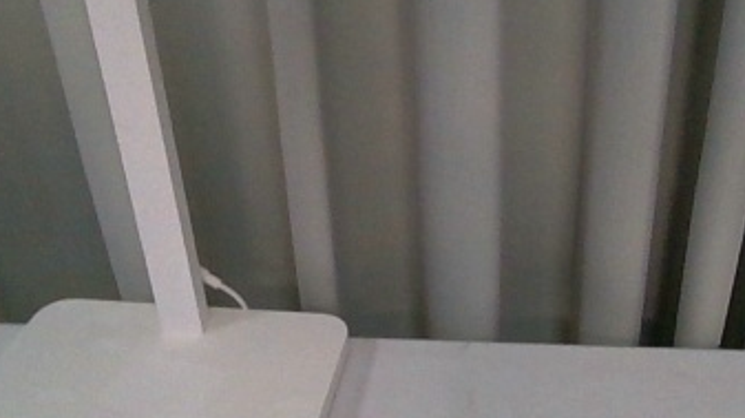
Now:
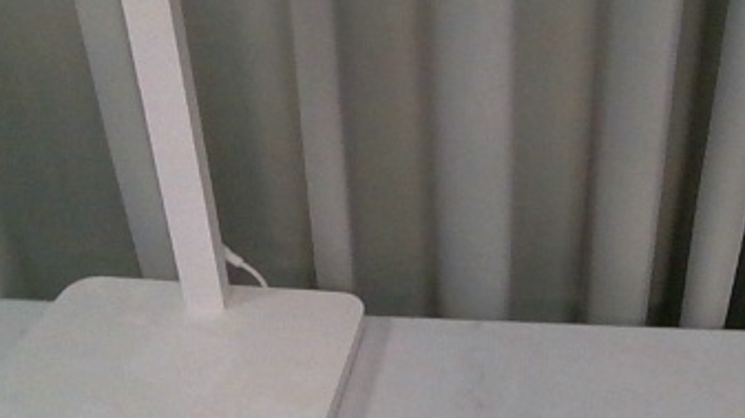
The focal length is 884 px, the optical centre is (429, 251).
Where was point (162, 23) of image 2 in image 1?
[131, 38]
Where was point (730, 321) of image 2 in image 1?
[726, 341]
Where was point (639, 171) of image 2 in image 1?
[633, 186]
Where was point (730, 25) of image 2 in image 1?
[726, 35]
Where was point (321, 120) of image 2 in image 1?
[302, 135]
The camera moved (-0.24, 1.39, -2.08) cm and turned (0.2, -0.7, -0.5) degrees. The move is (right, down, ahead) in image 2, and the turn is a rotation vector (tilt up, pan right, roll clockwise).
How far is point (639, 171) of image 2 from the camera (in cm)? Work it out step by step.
Match in image 1: (633, 186)
Lens distortion: small
With the camera's turn undone = (633, 186) rotated by (-0.2, 0.7, 0.5) degrees = (645, 191)
Disparity in y = 191 - 171 = 20 px
Pixels from centre = 191 - 251 = -60 px
Depth = (focal length * move down - pixels from centre * move ahead) / disparity = (884 * 1.39 - (-60) * (-2.08)) / 20 = (1228.76 - 124.8) / 20 = 1103.96 / 20 = 55.2 cm
